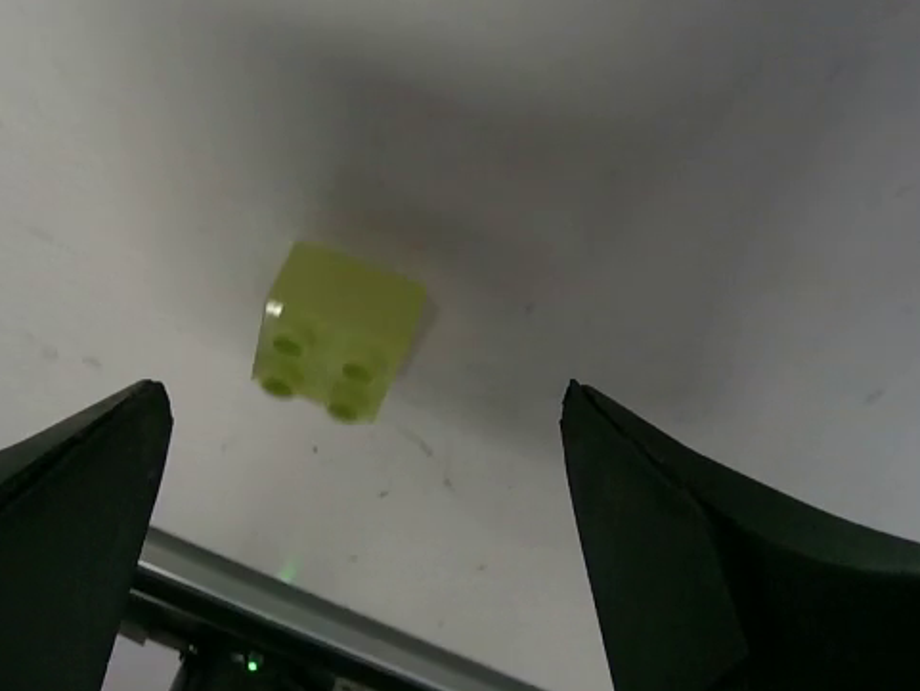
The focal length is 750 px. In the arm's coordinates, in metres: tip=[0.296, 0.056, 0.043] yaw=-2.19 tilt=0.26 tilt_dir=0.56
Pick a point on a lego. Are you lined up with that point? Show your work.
Lego: at (339, 330)
Going straight down, the gripper lands at: (385, 339)
Error right in the image: about -0.011 m
Error up in the image: about 0.001 m
Image right, in the arm's axes = (cos(yaw), sin(yaw)) = (cos(-2.19), sin(-2.19)) = (-0.580, -0.814)
Image up, in the arm's axes = (-sin(yaw), cos(yaw)) = (0.814, -0.580)
Move = error right * image right + error up * image up = -0.011 * (-0.580, -0.814) + 0.001 * (0.814, -0.580) = (0.007, 0.008) m
Goal = tip + move = (0.296, 0.056) + (0.007, 0.008) = (0.303, 0.064) m
Length of the move = sqrt(0.007^2 + 0.008^2) = 0.011 m
Lined up (within 0.02 m)? 0.011 < 0.02, so yes
